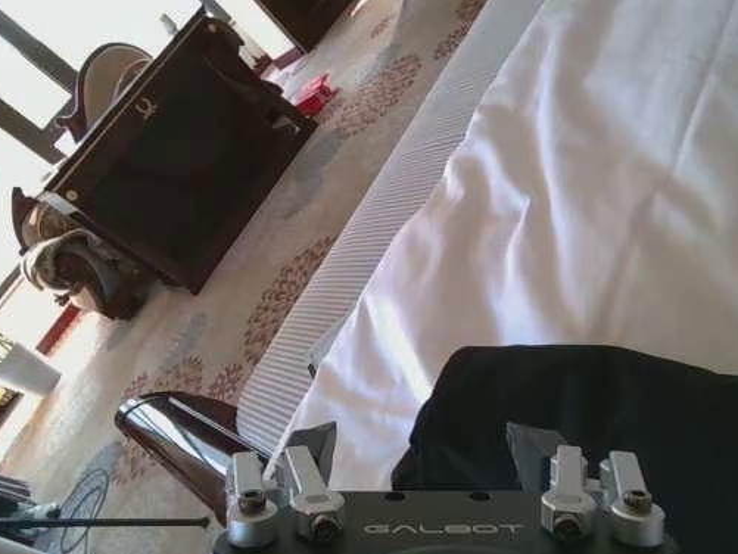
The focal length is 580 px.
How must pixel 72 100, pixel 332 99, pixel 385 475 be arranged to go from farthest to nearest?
1. pixel 72 100
2. pixel 332 99
3. pixel 385 475

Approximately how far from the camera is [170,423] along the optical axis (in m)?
0.799

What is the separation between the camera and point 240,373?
2.080 m

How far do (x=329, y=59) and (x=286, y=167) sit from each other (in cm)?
118.2

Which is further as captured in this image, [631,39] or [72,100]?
[72,100]

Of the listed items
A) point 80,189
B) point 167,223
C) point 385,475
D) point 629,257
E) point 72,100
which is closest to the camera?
point 629,257

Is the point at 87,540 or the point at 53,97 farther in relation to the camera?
the point at 53,97

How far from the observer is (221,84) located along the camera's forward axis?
3.090 meters

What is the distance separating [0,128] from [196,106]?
73.72 inches

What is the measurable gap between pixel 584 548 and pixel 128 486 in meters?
2.373

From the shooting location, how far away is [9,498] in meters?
2.491

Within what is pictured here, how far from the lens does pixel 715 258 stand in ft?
0.972

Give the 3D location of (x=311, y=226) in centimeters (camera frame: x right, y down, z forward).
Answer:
(-23.8, -21.1, 245.1)

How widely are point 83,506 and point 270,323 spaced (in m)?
1.113

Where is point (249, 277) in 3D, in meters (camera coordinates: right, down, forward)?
(-0.523, 0.006, 2.578)

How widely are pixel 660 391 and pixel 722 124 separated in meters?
0.200

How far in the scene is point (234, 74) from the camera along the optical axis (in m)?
3.124

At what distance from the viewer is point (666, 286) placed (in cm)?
30.7

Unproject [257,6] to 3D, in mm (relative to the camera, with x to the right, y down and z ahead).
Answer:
(-825, -2005, 4421)

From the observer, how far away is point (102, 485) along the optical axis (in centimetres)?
233.7

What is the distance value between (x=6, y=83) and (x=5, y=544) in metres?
3.329

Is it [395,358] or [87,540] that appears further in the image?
[87,540]

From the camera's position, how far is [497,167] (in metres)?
0.520
